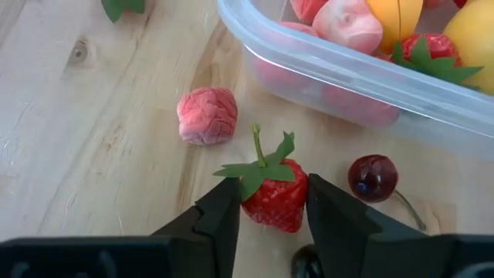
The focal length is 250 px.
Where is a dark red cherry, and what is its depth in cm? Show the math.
Position in the image: (373, 173)
Edge pixels: (349, 184), (397, 172)
Apparent size = √((397 - 349)² + (184 - 172)²) = 49 px
Real size ≈ 2.2 cm
Distance from the camera = focal length × real size / apparent size = 250 × 2.2 / 49 = 11.2 cm
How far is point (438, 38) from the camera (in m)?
0.115
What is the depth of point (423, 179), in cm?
13.7
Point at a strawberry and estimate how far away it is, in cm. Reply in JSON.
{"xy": [273, 177], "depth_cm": 10.1}
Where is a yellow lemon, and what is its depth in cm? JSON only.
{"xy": [468, 30], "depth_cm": 12.3}
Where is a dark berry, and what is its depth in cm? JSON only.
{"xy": [306, 262], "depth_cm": 10.8}
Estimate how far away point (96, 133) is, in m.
0.123
